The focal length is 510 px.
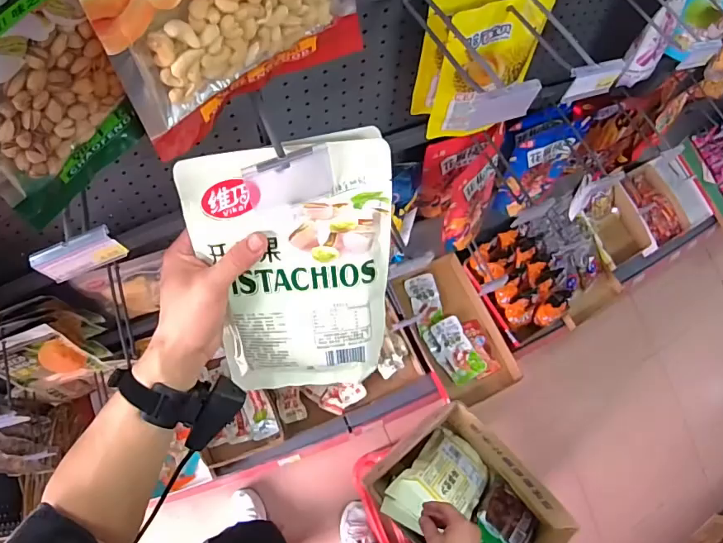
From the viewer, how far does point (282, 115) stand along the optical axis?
603mm

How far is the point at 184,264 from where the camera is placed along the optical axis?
376 mm

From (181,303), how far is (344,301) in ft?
0.421

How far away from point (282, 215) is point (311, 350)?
0.127 meters

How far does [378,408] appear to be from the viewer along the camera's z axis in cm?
129.3

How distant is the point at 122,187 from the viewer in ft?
1.901

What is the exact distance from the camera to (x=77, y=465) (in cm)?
34.9

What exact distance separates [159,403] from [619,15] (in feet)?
2.673

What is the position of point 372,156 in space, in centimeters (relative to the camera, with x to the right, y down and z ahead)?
(0.9, -8.1, 35.3)

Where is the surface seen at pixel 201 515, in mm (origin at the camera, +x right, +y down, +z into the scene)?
(-434, 692, 1262)

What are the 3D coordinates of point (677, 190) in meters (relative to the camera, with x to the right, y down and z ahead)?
(1.187, -0.287, 1.608)

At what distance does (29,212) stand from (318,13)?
0.240 metres

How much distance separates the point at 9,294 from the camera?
0.594 m

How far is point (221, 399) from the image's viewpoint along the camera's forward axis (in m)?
0.406

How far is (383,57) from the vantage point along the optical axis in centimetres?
58.2

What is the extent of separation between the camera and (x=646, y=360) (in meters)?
1.700
